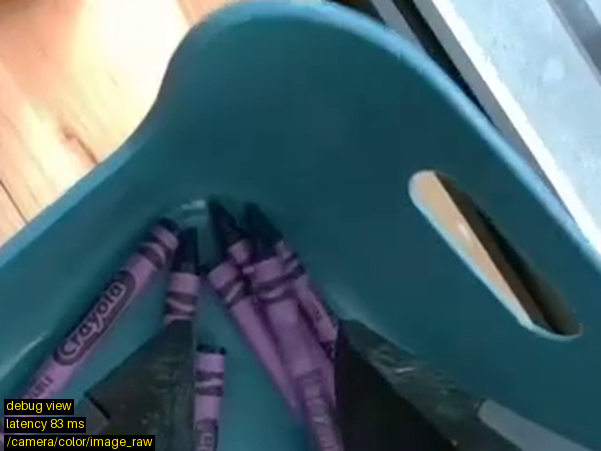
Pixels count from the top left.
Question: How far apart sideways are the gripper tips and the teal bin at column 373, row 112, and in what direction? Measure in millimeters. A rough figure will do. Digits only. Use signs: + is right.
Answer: +19

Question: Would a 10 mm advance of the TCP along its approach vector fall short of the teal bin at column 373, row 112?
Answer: yep

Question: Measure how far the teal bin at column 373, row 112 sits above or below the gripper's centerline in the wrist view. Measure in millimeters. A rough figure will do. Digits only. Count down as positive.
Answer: -41

